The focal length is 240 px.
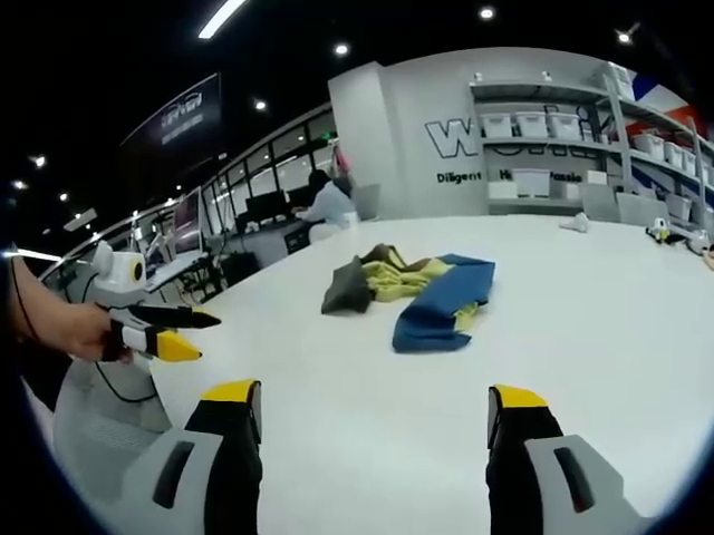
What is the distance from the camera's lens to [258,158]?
4.297 m

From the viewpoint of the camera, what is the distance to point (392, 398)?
22.6 centimetres

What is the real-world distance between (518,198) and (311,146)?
3.457 metres

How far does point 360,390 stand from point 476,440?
137mm

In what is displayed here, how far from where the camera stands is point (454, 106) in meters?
2.011

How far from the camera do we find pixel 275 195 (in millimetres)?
2860

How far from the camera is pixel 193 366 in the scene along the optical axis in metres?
0.316

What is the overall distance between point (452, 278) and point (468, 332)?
8.4cm

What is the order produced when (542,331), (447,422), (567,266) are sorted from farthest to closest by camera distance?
(567,266), (542,331), (447,422)

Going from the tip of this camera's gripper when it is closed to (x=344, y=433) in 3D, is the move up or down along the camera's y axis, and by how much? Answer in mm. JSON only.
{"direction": "down", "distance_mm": 94}

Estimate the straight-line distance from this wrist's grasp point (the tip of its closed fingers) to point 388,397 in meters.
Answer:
0.123

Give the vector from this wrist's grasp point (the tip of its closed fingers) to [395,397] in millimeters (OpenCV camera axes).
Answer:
(15, 70, 99)

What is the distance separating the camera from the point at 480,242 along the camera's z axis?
64.0 centimetres

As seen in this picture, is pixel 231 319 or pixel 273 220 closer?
pixel 231 319

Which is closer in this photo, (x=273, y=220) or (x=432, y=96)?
(x=432, y=96)

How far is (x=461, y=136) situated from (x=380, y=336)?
8.790 ft

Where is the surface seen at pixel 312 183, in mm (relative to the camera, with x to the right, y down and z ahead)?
(-583, -978, 2226)

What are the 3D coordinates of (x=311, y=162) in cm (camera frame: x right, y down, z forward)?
(-104.0, -209.0, 376.7)

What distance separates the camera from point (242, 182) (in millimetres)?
4782

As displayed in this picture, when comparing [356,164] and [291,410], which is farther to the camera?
[356,164]

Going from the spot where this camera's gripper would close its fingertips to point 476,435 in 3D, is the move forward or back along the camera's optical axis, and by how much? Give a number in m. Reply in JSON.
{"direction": "forward", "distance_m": 0.032}

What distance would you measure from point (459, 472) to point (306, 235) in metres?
2.555

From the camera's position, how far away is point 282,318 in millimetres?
436

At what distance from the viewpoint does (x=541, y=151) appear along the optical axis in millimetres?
1764

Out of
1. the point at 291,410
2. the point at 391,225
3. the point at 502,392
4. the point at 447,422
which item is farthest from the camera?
the point at 391,225

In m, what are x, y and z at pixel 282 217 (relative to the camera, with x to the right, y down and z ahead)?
(-1.156, -0.811, 2.914)

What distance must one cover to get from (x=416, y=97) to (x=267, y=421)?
3.075m
